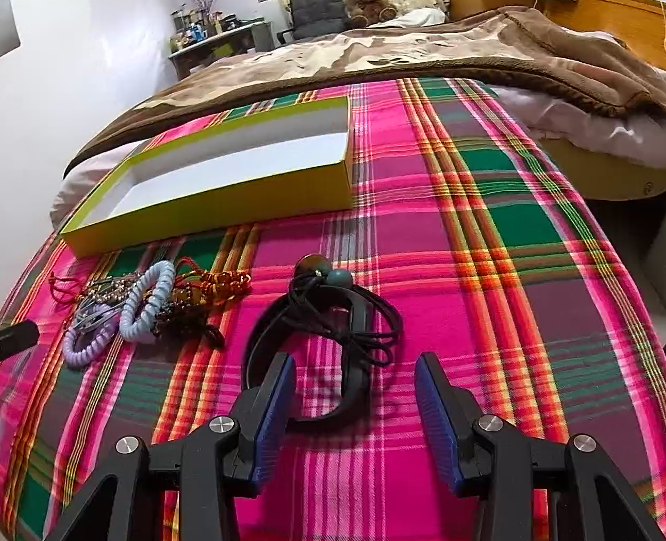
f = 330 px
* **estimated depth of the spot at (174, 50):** 75.8 inches
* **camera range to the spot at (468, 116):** 11.0 inches
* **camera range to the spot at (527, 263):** 5.7 inches
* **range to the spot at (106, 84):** 54.1 inches
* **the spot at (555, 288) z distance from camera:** 5.2 inches
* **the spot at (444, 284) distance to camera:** 5.9 inches
